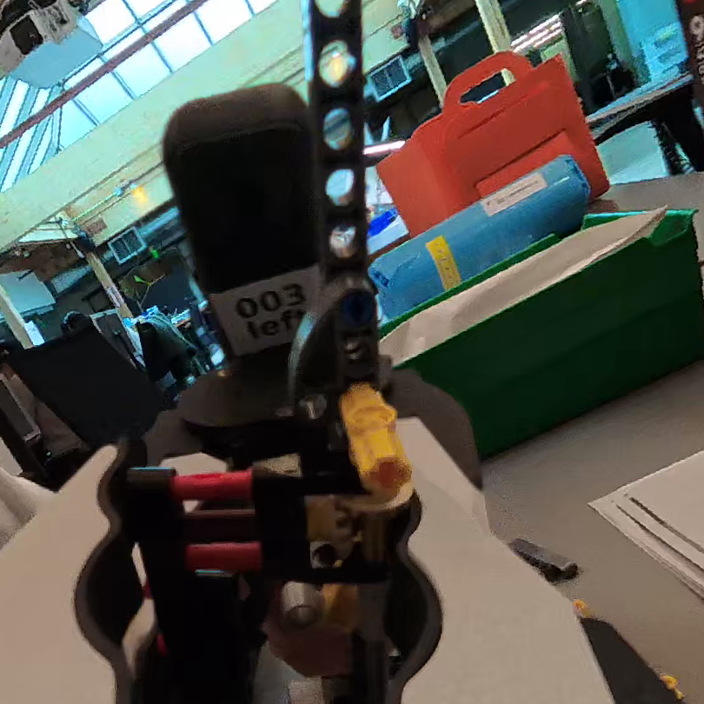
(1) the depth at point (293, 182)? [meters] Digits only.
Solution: 0.224
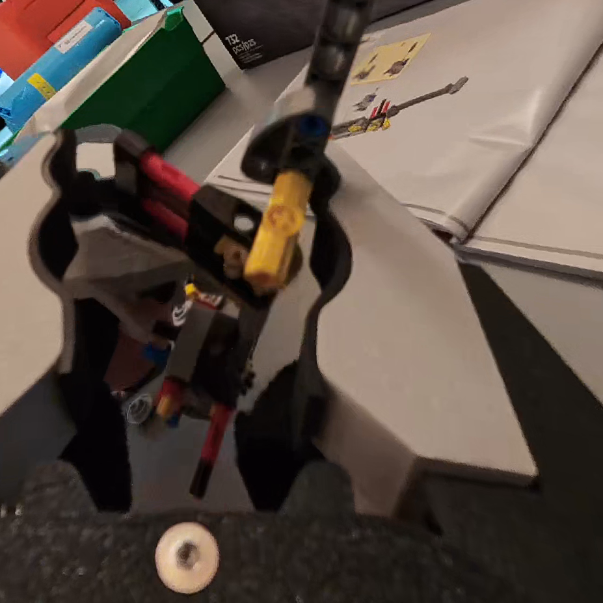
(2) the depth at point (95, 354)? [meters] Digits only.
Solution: 0.179
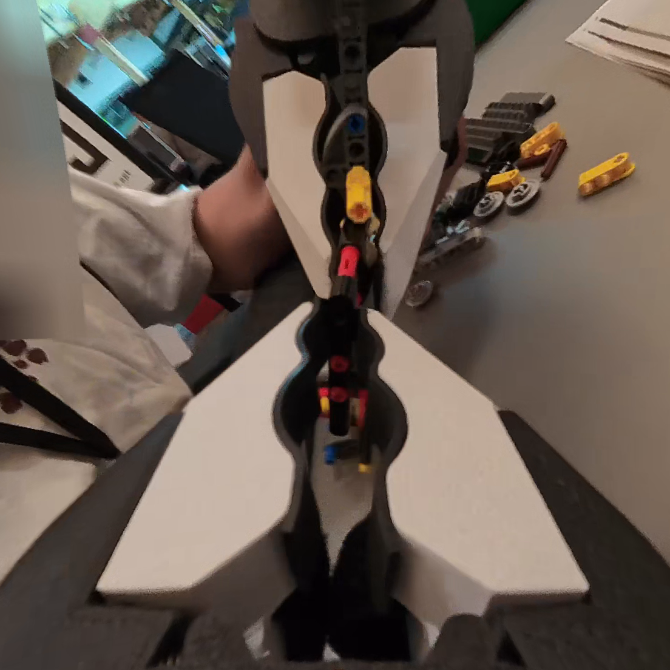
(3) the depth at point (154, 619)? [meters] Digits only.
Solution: 0.059
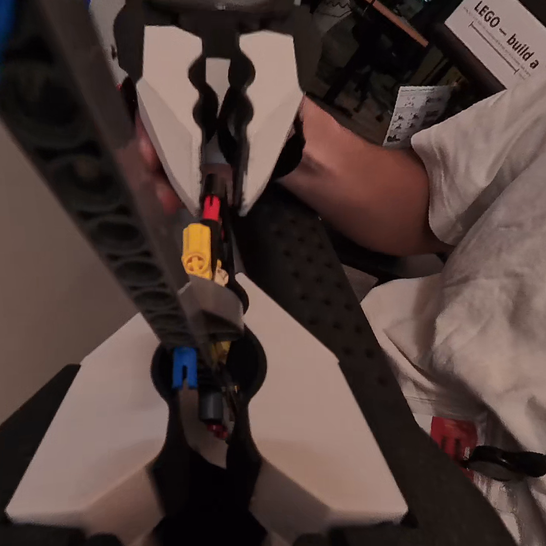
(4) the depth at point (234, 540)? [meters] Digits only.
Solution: 0.169
